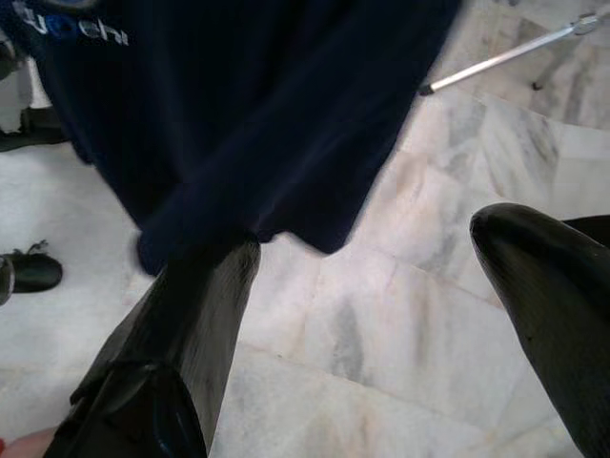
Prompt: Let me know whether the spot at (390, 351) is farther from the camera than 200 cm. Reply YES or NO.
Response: NO

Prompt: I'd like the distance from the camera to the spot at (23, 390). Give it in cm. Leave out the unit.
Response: 66.1

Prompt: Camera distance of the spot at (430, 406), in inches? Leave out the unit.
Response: 36.8

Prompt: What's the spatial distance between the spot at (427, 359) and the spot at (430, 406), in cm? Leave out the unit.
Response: 11.4

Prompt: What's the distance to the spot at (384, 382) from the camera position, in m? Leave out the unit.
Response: 0.901

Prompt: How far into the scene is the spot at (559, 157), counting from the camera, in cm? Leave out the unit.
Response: 116.9

